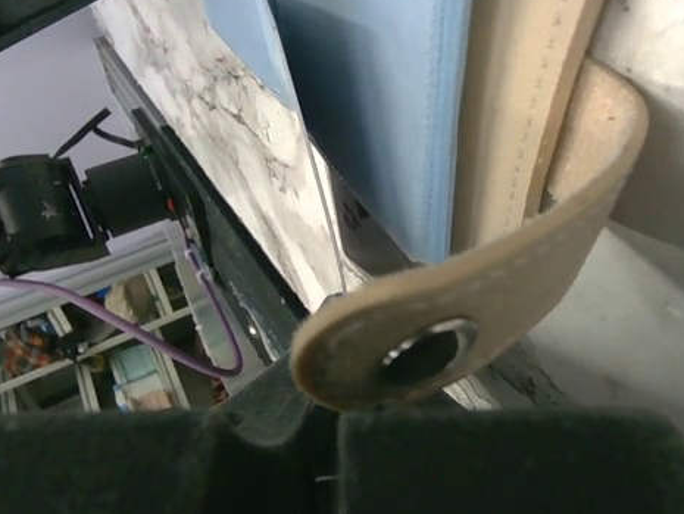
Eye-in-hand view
Question: distance camera the surface at (572,158)
Answer: About 0.077 metres.

Question: Give me the depth of the surface at (52,416).
Answer: About 0.036 metres.

Question: Please report the distance between the lens and the surface at (105,206).
Answer: About 0.476 metres.

Question: checking depth order, the surface at (384,258) or the surface at (344,149) nearer the camera?
Answer: The surface at (344,149).

Question: Give me the range from the camera to the surface at (389,195).
Answer: About 0.119 metres.

Question: Range to the surface at (496,5)?
Answer: About 0.073 metres.

Question: Find the distance between the surface at (52,416) and the surface at (572,158).
Answer: About 0.068 metres.

